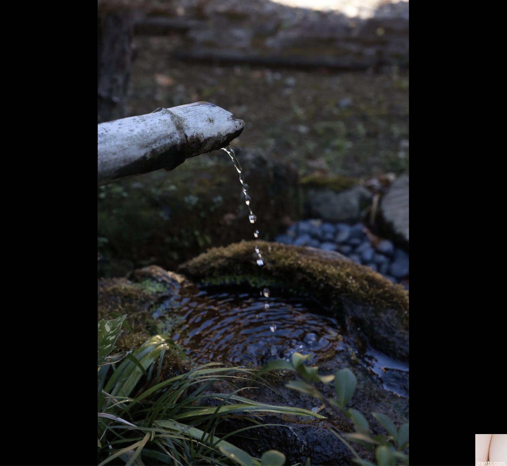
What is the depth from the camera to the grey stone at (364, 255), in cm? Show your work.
Opposite edges: (356, 250), (374, 250)
Actual size across the line of sight: about 14.0 cm
Apparent size = 374 - 356 = 18 px
Focal length: about 480 px
Distance = focal length * actual size / apparent size = 480 * 14.0 / 18 = 373.3 cm
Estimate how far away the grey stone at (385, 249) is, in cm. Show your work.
Opposite edges: (376, 248), (394, 248)
Actual size across the line of sight: about 14.8 cm
Apparent size = 394 - 376 = 18 px
Distance = focal length * actual size / apparent size = 480 * 14.8 / 18 = 394.7 cm
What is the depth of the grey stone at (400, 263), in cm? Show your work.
Opposite edges: (399, 248), (398, 278)
Actual size across the line of sight: about 23.0 cm
Apparent size = sqrt((399 - 398)^2 + (278 - 248)^2) = 30 px
Distance = focal length * actual size / apparent size = 480 * 23.0 / 30 = 368.0 cm
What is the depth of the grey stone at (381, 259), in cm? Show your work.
Opposite edges: (373, 258), (389, 260)
Actual size across the line of sight: about 13.0 cm
Apparent size = sqrt((389 - 373)^2 + (260 - 258)^2) = 16 px
Distance = focal length * actual size / apparent size = 480 * 13.0 / 16 = 390.0 cm
